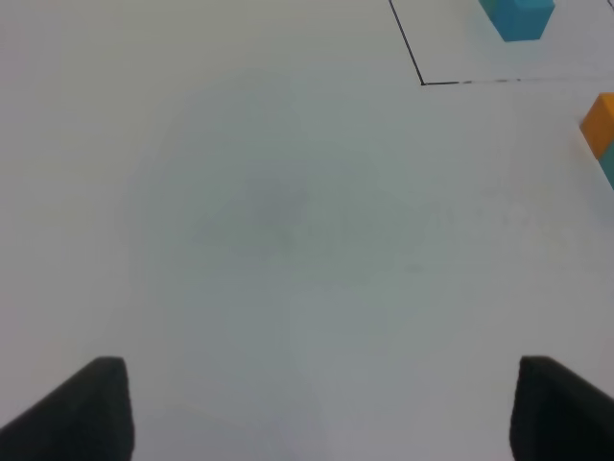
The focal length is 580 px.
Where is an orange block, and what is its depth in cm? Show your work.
Pixel: (598, 125)
Edges: (597, 99), (597, 157)
Apparent size = 157 − 99 = 58 px
Real size ≈ 4.9 cm
Distance = focal length × real size ÷ apparent size = 580 × 4.9 ÷ 58 = 49.0 cm
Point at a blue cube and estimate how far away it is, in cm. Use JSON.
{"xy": [519, 19], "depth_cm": 57.6}
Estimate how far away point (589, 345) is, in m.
0.374
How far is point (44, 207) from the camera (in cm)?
41.2
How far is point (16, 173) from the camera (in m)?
0.430
